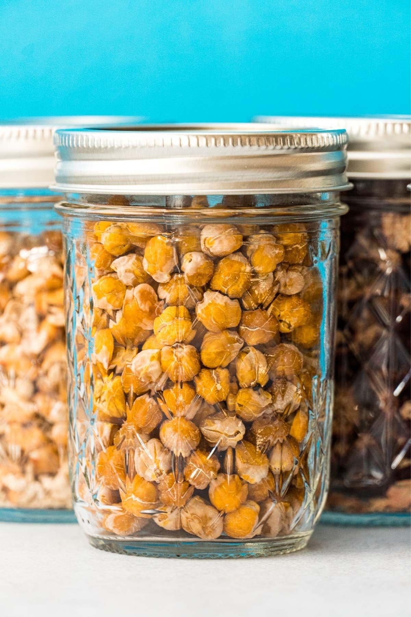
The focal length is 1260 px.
Input: dist the dehydrated chickpea at pixel 110,400 to the surface at 396,510 (m)? Reply in plain English.
Output: Close to 0.091 m.
Input: Does the gap between the lens and the chickpea at pixel 159,258 exceed 0.2 m? Yes or no?
Output: yes
Input: Please report the distance between the lens and the dehydrated chickpea at pixel 110,400. In m, please. Reply in plain English.
Output: I'd estimate 0.321 m.
Input: Checking: how far is the surface at 303,50 from my camera right now (m)? Reply in plain English.
Output: I'd estimate 0.428 m.
Input: The surface at 107,215 is less than 0.5 m from camera, true? Yes or no?
Output: yes
Input: Order the silver metal lid at pixel 201,161 and the surface at 396,510 by distance to the camera: which is closest? Reply in plain English.
Output: The silver metal lid at pixel 201,161, it seems.
